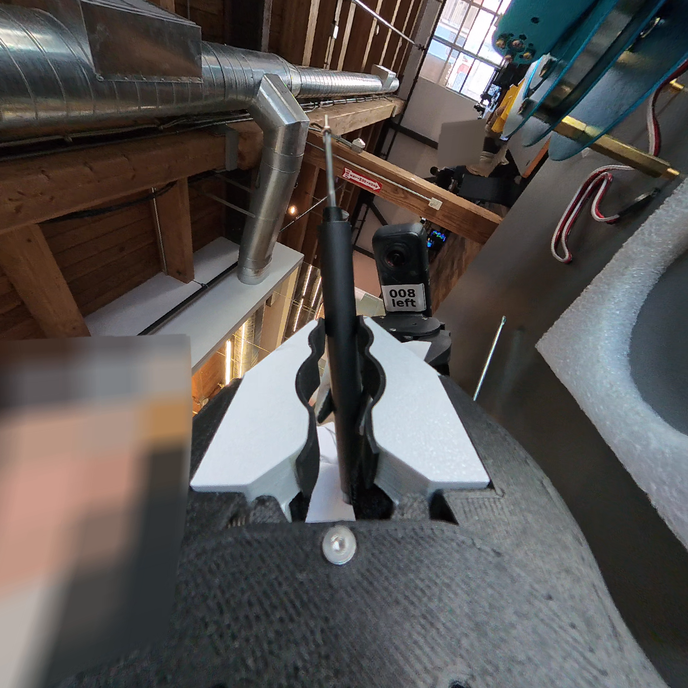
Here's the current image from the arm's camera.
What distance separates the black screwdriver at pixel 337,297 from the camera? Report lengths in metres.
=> Approx. 0.139 m.
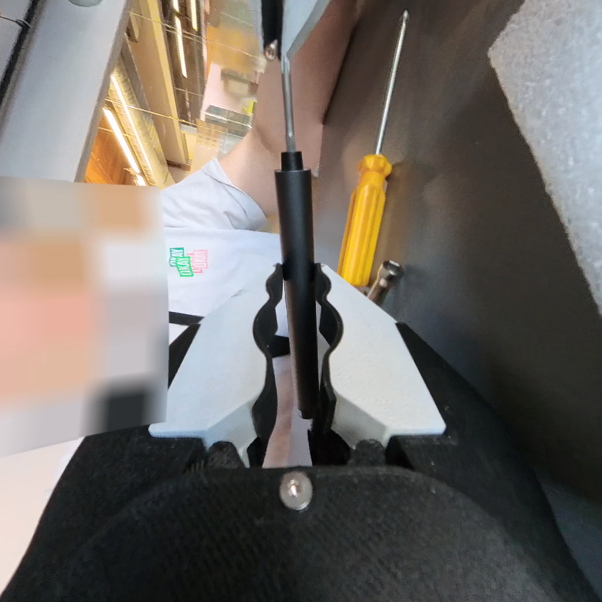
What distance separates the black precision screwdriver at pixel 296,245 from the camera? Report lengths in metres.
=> Approx. 0.137 m.
